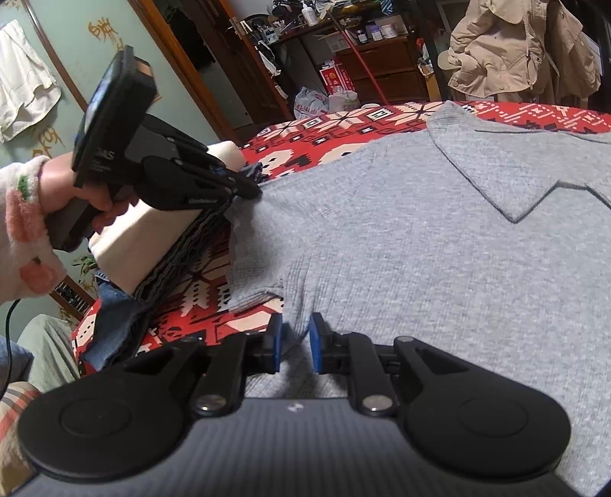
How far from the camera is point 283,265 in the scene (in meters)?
0.222

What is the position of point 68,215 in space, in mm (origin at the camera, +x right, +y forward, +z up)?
(-190, 183, 30)

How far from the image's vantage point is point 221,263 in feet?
0.903

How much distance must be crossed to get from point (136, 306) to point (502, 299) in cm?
30.4

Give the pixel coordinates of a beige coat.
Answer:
(515, 49)

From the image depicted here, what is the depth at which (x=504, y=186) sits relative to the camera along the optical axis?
170mm

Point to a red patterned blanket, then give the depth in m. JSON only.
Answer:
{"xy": [336, 118], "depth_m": 0.432}

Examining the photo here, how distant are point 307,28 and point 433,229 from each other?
1.927 m

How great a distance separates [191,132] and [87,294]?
3.794 feet

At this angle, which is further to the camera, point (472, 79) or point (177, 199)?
point (472, 79)

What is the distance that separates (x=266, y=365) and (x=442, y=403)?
59mm

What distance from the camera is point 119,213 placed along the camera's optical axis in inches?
8.42

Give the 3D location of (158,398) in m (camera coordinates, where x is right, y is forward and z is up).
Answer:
(-0.030, 0.052, -0.033)

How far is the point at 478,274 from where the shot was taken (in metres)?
0.143

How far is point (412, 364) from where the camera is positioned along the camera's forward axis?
7.0 centimetres

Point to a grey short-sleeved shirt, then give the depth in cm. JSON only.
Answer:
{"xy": [420, 248], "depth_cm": 17.7}

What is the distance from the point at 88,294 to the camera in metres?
1.257

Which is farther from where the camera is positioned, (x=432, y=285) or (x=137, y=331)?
(x=137, y=331)

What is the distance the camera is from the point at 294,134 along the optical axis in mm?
459

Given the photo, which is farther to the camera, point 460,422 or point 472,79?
point 472,79
